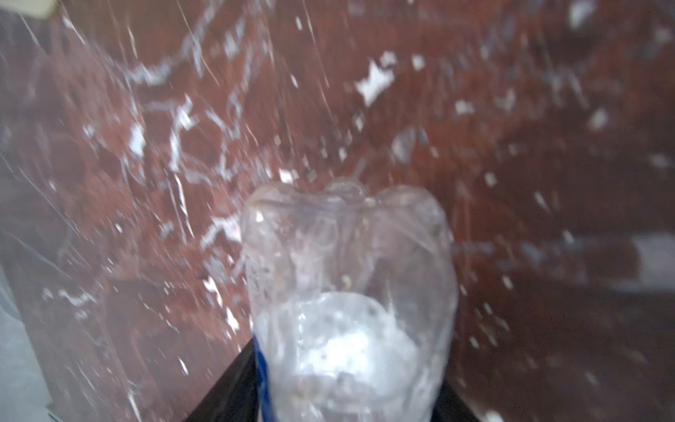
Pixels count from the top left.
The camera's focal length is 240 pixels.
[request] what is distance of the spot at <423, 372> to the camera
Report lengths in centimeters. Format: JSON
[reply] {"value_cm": 7.2}
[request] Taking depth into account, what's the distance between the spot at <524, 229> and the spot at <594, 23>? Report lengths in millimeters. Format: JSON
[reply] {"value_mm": 49}
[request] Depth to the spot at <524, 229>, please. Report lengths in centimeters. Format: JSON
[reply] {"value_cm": 7.1}
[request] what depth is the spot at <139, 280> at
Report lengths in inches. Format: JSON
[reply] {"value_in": 7.5}
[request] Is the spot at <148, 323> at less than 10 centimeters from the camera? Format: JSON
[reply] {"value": false}
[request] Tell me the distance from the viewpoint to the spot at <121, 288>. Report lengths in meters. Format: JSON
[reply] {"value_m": 0.209}
